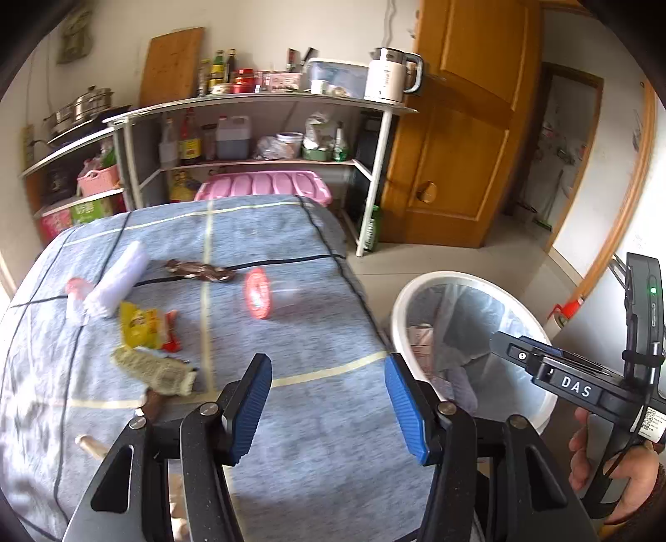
Along the camera's optical axis, how much farther is the brown wrapper at <200, 270> than the greenish wrapper at <160, 373>? Reply in plain English.
=> Looks like 111 mm.
Not the pixel distance, the real one: how far is the white roll at <119, 284> from the brown wrapper at <200, 270>? Reply in plain English.
=> Somewhere around 105 mm.
How far is the white roll at <119, 284> from me, looking through this camera? Reply in plain English.
=> Close to 219 mm.
What is the distance between the camera and the pink-lidded box at <267, 188>? Reply in plain English.
=> It's about 959 mm away.
Say how far the greenish wrapper at <160, 373> is from the red lid at <260, 294>. Reply in plain English.
=> That's roughly 113 mm.
distance from camera to the wooden door at <454, 159>? Reply in plain English.
=> The wooden door at <454, 159> sits about 1062 mm away.
Estimate how far from the lens the spot at <348, 417> is. Reply in plain English.
=> Roughly 179 mm.
Which one's further back, the spot at <262, 158> or the red lid at <260, 294>? Reply in plain English.
=> The spot at <262, 158>, it's more distant.
